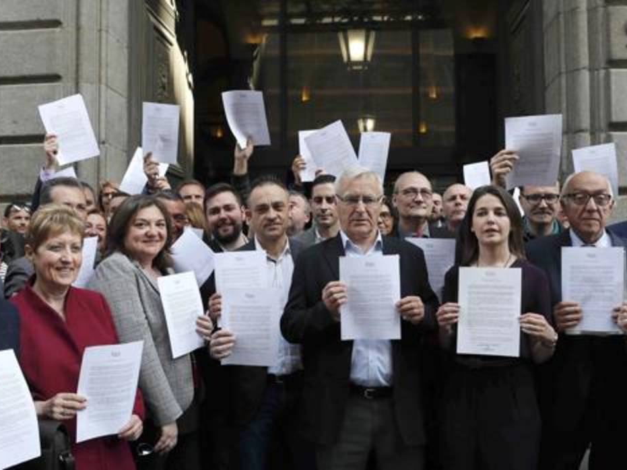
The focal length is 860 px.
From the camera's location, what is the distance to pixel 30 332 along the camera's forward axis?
12.9ft

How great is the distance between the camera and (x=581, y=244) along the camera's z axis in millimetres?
4895

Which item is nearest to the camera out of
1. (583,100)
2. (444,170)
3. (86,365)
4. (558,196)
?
(86,365)

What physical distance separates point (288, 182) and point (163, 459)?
7.91 meters

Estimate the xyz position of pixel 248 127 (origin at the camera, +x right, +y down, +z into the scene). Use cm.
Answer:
(-54, -90, 722)

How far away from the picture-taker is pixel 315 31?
1282 cm

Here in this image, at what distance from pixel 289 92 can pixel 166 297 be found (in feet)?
28.2

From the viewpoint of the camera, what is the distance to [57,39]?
900 cm

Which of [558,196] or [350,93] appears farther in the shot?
[350,93]

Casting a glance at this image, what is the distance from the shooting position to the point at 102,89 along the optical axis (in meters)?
8.98

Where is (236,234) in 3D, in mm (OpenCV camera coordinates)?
(-520, -2, 5823)

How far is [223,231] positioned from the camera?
5778 mm

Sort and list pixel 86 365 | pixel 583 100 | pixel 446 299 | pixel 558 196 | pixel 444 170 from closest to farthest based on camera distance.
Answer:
pixel 86 365, pixel 446 299, pixel 558 196, pixel 583 100, pixel 444 170

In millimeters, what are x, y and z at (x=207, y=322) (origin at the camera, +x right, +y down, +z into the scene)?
(-570, 474, 4675)

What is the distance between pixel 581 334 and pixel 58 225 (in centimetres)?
282

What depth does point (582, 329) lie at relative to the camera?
4514 mm

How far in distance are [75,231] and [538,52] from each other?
6555 millimetres

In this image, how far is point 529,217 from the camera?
6040 mm

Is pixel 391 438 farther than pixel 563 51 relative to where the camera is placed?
No

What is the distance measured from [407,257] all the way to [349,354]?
2.02 feet

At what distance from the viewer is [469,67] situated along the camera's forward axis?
12302mm

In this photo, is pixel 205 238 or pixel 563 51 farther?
pixel 563 51

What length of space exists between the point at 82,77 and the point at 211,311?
495cm
